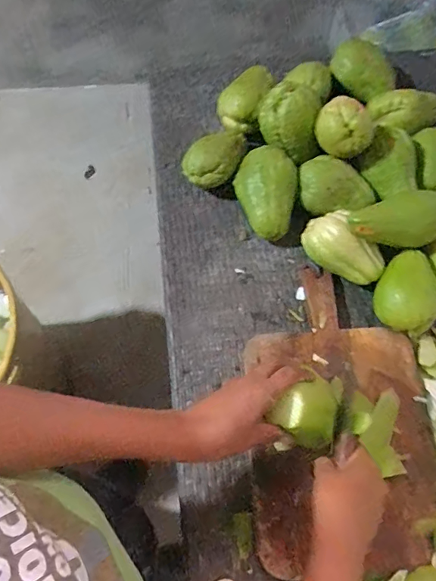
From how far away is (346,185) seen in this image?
654mm

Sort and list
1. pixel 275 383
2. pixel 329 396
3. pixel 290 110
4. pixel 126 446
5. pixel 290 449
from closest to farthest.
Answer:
pixel 126 446, pixel 275 383, pixel 329 396, pixel 290 449, pixel 290 110

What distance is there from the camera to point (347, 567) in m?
0.346

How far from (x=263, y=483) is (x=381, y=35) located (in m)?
1.327

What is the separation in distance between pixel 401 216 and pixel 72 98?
4.785 feet

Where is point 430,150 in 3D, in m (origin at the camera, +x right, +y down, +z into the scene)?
(0.329, -0.217, 0.697)

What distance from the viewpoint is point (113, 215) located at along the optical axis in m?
1.590

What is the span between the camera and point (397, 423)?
584 mm

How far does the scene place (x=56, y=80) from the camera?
172.3 cm

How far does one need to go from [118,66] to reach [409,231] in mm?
1440

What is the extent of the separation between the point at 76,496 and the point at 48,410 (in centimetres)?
7.3

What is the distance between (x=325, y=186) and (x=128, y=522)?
0.525 meters

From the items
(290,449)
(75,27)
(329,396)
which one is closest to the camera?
(329,396)

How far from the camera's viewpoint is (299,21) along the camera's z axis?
61.79 inches

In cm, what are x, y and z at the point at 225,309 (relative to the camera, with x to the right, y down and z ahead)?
(1.1, 2.9, 67.0)

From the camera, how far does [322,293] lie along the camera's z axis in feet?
2.141

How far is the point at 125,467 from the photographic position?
0.573m

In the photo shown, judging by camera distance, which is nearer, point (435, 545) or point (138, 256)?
point (435, 545)

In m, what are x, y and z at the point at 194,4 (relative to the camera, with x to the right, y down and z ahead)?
(-0.080, -0.963, 1.516)

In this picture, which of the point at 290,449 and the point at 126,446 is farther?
the point at 290,449

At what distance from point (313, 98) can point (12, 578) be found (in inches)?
26.50

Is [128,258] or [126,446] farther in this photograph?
[128,258]

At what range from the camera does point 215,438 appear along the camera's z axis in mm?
414
